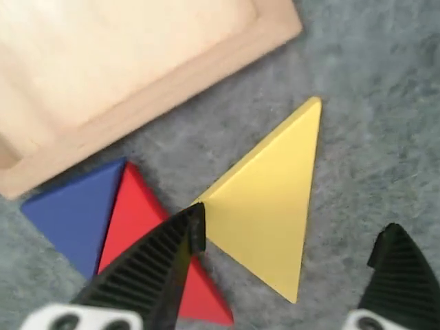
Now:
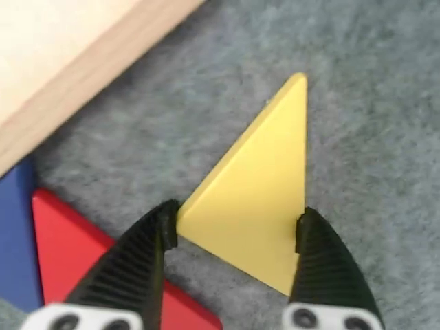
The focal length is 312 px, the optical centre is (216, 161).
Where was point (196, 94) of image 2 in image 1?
[249, 118]
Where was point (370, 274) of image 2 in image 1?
hidden
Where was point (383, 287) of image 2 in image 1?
hidden
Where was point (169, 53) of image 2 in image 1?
[234, 81]
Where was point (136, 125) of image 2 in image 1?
[193, 136]
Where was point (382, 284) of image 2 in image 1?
hidden
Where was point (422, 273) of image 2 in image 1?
hidden
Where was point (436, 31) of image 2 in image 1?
out of view
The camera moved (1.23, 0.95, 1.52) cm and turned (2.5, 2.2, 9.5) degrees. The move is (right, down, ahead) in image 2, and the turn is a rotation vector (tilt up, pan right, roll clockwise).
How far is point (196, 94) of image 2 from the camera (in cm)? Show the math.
In image 1: (249, 118)
Lens distortion: small
Without the rotation = (249, 118) rotated by (-2.5, -2.2, -9.5) degrees = (230, 128)
Disparity in x = 230 − 196 = 34 px
Pixels from centre = 230 − 216 = 14 px
Depth = (focal length × move right − pixels from centre × move ahead) / disparity = (312 × 1.23 − 14 × 1.52) / 34 = (383.76 − 21.28) / 34 = 362.48 / 34 = 10.7 cm
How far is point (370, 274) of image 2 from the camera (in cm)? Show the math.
In image 1: hidden, so can't triangulate
Estimated depth ≈ 14.4 cm
